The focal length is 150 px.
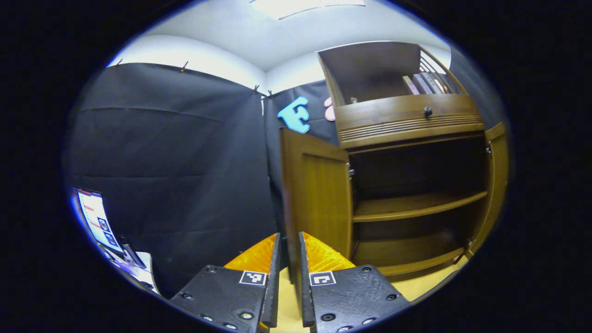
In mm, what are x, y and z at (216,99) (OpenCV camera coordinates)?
(-481, -482, 722)

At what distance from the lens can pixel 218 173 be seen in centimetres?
71.0

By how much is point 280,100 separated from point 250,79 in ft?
2.744

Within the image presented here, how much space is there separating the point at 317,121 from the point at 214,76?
81.4cm

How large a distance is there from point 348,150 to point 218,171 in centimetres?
64.9

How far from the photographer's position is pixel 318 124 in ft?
3.075

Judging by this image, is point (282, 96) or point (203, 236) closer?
point (203, 236)

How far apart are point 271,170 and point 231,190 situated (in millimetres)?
336

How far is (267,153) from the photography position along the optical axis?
102.4 cm

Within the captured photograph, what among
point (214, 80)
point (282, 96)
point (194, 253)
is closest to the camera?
point (194, 253)

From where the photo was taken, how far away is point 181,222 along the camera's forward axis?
0.513m

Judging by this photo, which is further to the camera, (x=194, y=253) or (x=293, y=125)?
(x=293, y=125)

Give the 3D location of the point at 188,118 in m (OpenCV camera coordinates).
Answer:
(-0.556, -0.299, 0.586)

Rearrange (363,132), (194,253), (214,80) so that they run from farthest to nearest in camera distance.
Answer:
(214,80) > (194,253) > (363,132)

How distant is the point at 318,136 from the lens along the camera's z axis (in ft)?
3.044

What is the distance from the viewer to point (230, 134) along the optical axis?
2.621 feet

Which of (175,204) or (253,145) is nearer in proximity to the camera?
(175,204)

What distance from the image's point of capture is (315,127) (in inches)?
37.20

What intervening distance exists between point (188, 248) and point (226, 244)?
0.228 m

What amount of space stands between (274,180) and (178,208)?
640mm

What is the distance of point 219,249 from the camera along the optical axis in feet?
2.036

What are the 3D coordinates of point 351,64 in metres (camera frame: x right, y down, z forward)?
(0.295, -0.613, 0.543)

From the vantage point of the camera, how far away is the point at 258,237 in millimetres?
826
